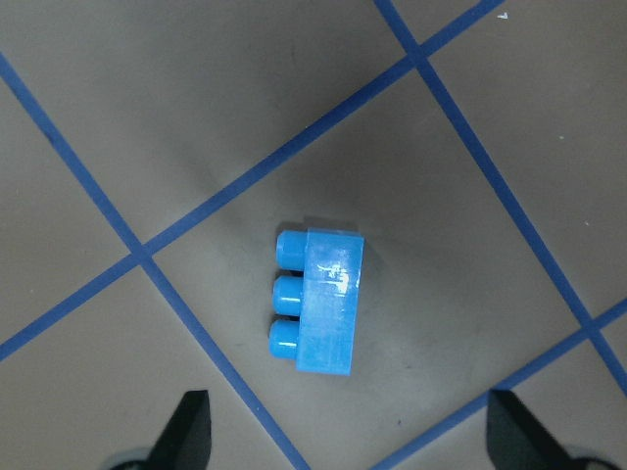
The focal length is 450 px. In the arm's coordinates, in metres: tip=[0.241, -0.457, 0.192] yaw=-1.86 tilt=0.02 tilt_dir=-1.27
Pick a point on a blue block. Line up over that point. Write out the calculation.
Blue block: at (320, 298)
Going straight down, the gripper lands at: (332, 301)
Gap right in the picture ≈ -0.008 m
Gap up in the picture ≈ 0.003 m
Picture right, in the arm's axes = (cos(yaw), sin(yaw)) = (cos(-1.86), sin(-1.86)) = (-0.285, -0.958)
Picture up, in the arm's axes = (-sin(yaw), cos(yaw)) = (0.958, -0.285)
Move = gap right · picture right + gap up · picture up = -0.008 · (-0.285, -0.958) + 0.003 · (0.958, -0.285) = (0.005, 0.007) m
Target = tip + move = (0.241, -0.457) + (0.005, 0.007) = (0.246, -0.450) m
Distance to move = √(0.005² + 0.007²) = 0.009 m
Already lined up (within 0.02 m)? 0.009 < 0.02, so yes
